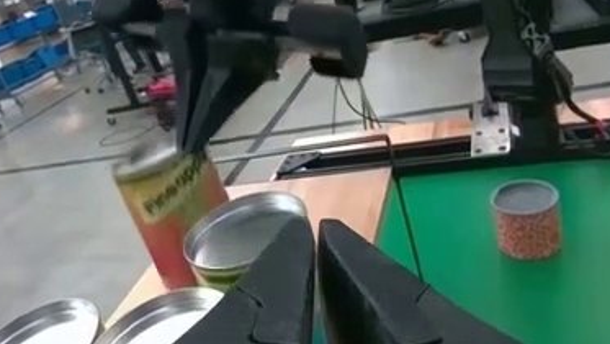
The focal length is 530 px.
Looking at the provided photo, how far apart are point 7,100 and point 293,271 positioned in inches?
257.58

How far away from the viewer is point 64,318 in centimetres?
25.0

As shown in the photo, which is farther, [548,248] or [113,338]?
[548,248]

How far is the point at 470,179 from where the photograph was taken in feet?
2.380

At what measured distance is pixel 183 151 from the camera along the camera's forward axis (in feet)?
1.095

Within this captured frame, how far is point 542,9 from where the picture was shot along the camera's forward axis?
40.17 inches

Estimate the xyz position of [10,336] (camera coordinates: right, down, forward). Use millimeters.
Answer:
(-141, 79, 246)

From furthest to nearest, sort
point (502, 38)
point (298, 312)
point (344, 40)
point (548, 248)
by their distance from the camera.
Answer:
point (502, 38) → point (548, 248) → point (344, 40) → point (298, 312)

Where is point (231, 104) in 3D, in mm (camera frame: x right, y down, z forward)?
(-49, -45, 347)

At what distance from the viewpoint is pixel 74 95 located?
570.2 cm

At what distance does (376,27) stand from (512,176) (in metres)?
0.518

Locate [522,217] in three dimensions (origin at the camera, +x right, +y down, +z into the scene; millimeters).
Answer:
(212, 44, 539)

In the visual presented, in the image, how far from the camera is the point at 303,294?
73 millimetres

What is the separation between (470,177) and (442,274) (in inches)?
7.72

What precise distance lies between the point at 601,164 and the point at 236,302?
707 millimetres

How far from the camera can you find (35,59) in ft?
18.720

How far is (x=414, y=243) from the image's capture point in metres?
0.630

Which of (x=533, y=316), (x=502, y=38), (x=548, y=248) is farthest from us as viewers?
(x=502, y=38)

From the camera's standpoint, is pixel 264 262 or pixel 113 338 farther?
pixel 113 338

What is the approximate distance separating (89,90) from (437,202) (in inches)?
220.58

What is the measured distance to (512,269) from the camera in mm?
556

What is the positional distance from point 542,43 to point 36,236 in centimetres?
301.9

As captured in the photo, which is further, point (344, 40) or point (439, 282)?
point (439, 282)
